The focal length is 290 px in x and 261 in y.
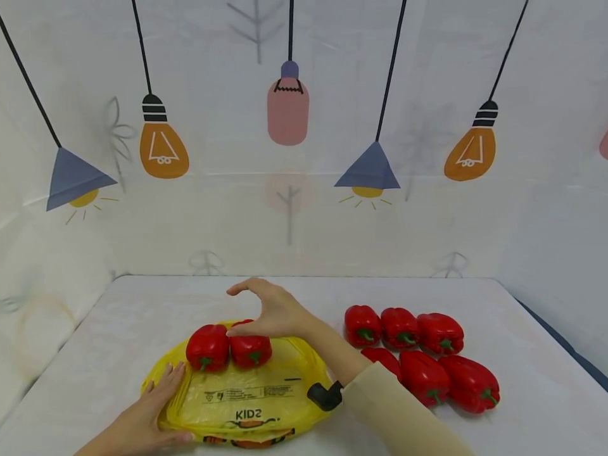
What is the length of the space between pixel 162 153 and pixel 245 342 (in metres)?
0.426

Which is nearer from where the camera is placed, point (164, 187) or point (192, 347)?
point (192, 347)

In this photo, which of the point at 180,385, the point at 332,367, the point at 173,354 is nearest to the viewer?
the point at 332,367

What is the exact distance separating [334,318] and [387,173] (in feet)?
1.218

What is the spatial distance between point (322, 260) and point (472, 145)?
423 mm

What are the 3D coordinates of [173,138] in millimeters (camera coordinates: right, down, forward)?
(-250, -191, 541)

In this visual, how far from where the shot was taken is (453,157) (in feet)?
1.998

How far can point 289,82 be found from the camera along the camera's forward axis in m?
0.507

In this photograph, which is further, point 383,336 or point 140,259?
point 140,259

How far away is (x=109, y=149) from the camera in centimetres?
56.1

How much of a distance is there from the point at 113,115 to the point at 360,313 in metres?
0.643

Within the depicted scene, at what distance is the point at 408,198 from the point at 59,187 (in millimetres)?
696

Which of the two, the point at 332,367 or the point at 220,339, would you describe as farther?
the point at 220,339

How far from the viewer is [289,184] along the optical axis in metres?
0.618

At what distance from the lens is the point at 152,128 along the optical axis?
0.531 m

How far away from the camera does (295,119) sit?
1.776ft

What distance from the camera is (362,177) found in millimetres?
618

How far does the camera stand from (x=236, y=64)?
0.487 m

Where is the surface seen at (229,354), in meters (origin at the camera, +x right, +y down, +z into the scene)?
(-0.138, 0.262, 0.529)

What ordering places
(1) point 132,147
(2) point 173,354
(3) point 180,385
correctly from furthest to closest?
(1) point 132,147 > (2) point 173,354 > (3) point 180,385

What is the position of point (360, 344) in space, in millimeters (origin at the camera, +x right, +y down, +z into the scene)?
(109, 252, 569)

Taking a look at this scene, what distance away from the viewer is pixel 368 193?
0.639m

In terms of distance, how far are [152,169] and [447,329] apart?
0.672 meters
